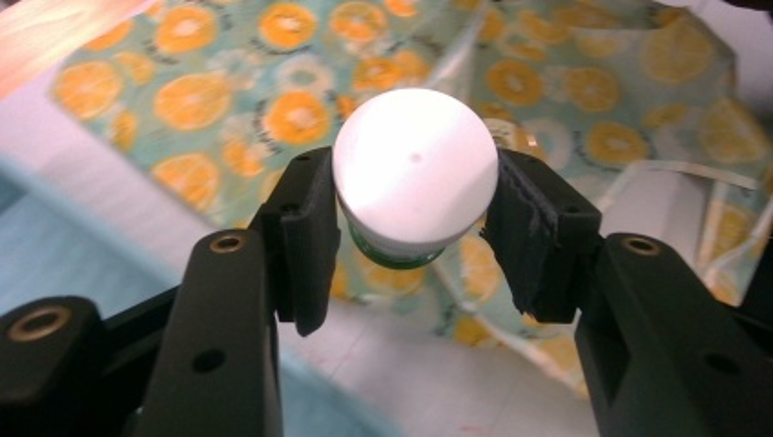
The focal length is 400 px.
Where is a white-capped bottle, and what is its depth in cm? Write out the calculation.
Pixel: (414, 179)
Opposite edges: (349, 223), (475, 115)
Span in the image = √((475 − 349)² + (223 − 115)²) = 166 px
True span ≈ 3.8 cm
Distance = focal length × true span / span in the image = 400 × 3.8 / 166 = 9.2 cm
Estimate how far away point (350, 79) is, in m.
0.31
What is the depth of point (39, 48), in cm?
31.8
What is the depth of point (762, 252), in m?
0.28
